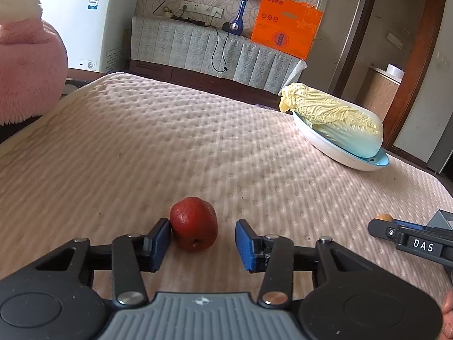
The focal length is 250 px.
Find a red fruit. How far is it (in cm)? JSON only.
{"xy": [191, 217], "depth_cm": 14.7}
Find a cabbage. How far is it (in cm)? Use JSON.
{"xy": [346, 124], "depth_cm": 34.0}
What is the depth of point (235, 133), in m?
0.324
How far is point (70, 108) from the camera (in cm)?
27.0
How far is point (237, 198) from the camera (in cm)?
21.8
